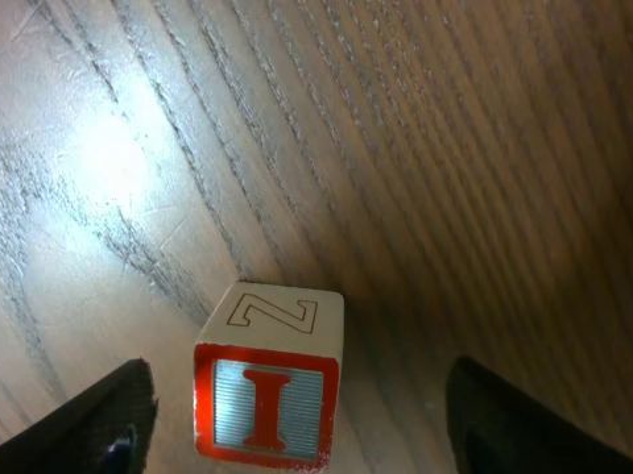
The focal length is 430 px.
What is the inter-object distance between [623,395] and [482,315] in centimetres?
4.3

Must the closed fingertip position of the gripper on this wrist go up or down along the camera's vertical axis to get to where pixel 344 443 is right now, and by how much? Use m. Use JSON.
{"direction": "down", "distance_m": 0.025}

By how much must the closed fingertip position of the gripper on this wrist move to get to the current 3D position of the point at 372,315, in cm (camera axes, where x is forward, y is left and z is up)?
(1.7, -2.0, 1.4)

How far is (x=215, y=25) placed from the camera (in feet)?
0.306

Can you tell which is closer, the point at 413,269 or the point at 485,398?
the point at 485,398

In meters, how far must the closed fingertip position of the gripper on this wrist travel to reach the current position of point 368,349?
0.028

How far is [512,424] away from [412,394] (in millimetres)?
50

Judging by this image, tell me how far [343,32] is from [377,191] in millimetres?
36

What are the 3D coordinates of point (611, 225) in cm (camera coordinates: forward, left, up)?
(10.0, -6.7, 0.3)

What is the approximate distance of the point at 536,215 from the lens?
3.97 inches

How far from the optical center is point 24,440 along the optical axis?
0.059 m

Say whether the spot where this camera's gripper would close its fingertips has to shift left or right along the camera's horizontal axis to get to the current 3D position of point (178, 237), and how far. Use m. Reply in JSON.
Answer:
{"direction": "left", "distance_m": 0.030}

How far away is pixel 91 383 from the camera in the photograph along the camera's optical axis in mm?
125

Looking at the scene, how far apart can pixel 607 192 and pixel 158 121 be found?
10.4 centimetres

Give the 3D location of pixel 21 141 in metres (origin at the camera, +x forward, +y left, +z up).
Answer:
(0.104, 0.075, 0.024)

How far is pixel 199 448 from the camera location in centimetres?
9.0

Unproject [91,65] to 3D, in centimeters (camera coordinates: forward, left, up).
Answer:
(9.8, 5.3, 4.1)

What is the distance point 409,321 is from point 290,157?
51 millimetres

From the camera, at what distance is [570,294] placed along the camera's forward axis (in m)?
0.106

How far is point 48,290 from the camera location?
0.382ft

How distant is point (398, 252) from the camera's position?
10.6 centimetres

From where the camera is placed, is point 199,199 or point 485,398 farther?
point 199,199

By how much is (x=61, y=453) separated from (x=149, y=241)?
59mm

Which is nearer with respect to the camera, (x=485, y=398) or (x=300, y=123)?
(x=485, y=398)

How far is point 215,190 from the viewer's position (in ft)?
0.343
